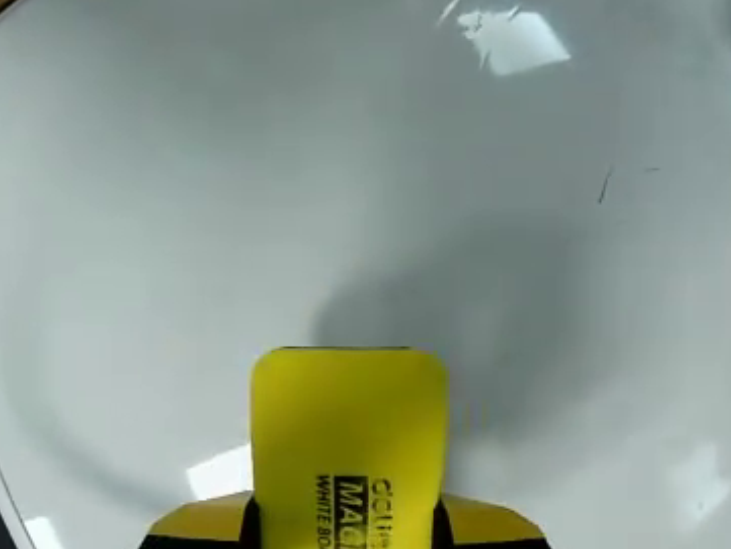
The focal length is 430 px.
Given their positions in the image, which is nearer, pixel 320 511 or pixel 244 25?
pixel 320 511

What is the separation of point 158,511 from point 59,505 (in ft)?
0.20

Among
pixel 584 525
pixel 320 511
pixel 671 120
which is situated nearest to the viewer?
pixel 320 511

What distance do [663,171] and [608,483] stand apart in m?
0.14

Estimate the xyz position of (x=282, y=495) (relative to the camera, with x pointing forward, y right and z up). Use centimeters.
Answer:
(8.7, -1.9, -5.0)

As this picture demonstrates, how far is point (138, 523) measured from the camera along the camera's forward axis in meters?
0.14

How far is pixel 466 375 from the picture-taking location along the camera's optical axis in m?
0.15

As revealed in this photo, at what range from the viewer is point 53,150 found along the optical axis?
17.2 cm

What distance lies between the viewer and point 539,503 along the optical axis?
0.474 ft

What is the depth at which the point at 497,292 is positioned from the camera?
157 mm

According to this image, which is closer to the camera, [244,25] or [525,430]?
[525,430]

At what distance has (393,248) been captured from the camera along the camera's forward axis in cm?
16.0

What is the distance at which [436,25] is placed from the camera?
0.578 ft

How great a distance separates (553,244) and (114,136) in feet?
0.66

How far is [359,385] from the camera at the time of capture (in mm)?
93

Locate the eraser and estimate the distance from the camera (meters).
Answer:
(349, 497), 0.088 meters

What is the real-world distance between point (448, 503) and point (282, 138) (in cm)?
14.5

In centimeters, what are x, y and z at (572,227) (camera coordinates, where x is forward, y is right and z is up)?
(16.1, 8.5, 2.1)
